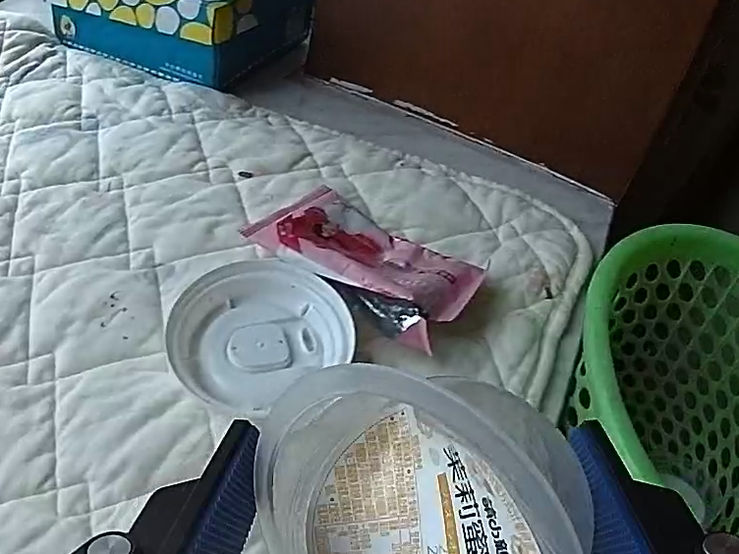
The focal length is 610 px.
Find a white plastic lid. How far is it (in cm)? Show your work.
Pixel: (252, 326)
Edges: (178, 379), (329, 285)
Size in the image = √((329 − 178)² + (379 − 285)²) = 178 px
Physical size ≈ 9.4 cm
Distance = focal length × physical size ÷ size in the image = 610 × 9.4 ÷ 178 = 32.2 cm
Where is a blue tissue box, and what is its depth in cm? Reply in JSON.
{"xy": [192, 7], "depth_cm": 40.9}
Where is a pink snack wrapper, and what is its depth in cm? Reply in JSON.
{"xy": [316, 229], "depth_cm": 35.2}
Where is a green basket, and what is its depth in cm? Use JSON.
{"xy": [688, 322], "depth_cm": 42.5}
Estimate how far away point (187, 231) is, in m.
0.354
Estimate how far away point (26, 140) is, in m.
0.379
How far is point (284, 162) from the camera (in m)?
0.415
